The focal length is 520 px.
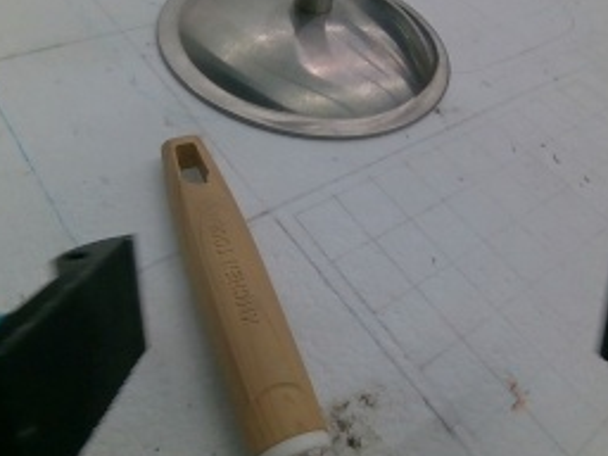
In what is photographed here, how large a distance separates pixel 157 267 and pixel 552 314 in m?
0.139

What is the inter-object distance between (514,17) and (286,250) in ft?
0.774

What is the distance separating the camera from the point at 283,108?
22.6cm

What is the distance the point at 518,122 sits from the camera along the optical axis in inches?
9.85

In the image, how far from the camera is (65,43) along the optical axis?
0.235 metres

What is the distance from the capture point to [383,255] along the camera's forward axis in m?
0.188

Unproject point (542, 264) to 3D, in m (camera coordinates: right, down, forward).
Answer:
(0.093, 0.014, 0.196)

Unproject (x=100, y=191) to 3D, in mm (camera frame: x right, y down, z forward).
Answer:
(-73, -13, 187)

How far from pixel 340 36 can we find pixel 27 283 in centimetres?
18.2

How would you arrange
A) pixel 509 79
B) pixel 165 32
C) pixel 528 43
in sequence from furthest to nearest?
1. pixel 528 43
2. pixel 509 79
3. pixel 165 32

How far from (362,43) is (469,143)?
76 millimetres

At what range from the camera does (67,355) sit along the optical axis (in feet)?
0.243

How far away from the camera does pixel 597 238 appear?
20.9cm

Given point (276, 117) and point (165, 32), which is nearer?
point (276, 117)

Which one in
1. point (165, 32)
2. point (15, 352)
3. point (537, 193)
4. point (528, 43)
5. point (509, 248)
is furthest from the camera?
point (528, 43)

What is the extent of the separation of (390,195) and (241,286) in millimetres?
83

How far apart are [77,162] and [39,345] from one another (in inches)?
5.54

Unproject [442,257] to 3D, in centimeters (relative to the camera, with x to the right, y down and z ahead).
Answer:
(5.2, 1.1, 19.1)

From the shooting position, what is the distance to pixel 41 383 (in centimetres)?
6.8

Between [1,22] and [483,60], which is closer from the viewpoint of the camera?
[1,22]

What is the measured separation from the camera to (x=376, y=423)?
14.9cm

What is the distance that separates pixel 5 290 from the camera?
0.520 ft

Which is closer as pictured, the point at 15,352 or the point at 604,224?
the point at 15,352
